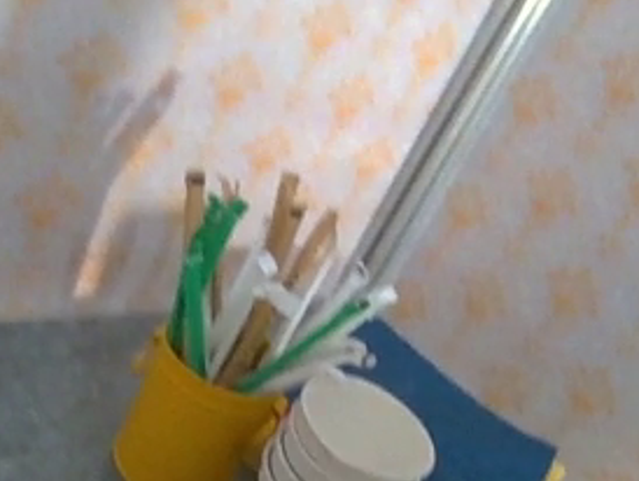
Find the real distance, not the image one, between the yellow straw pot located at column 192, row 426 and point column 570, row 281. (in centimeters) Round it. 44
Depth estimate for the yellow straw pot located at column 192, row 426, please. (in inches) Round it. 24
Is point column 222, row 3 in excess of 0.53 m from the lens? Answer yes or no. Yes.
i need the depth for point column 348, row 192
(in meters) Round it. 0.97
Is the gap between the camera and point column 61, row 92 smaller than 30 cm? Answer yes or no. No.
